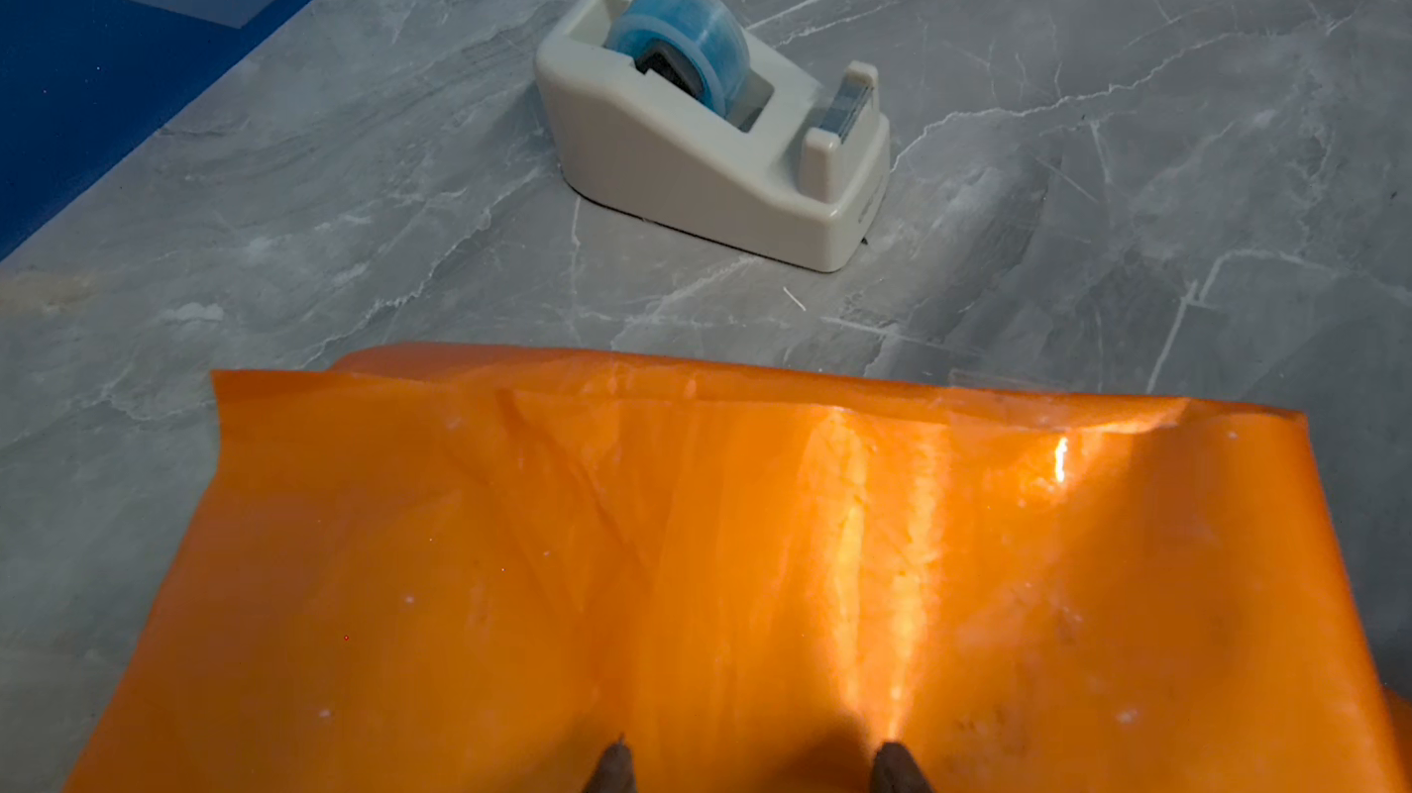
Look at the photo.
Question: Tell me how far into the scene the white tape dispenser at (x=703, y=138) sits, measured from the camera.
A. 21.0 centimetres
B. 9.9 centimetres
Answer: A

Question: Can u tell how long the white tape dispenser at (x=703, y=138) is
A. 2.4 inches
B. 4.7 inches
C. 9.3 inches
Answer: B

